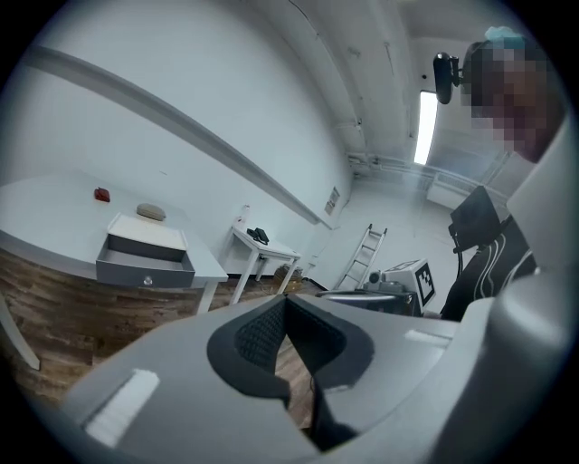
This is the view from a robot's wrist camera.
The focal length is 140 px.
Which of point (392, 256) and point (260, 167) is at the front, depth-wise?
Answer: point (260, 167)
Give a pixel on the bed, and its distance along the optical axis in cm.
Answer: not in frame
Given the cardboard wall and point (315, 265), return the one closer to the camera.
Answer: not in the image
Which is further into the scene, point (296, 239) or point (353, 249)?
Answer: point (353, 249)
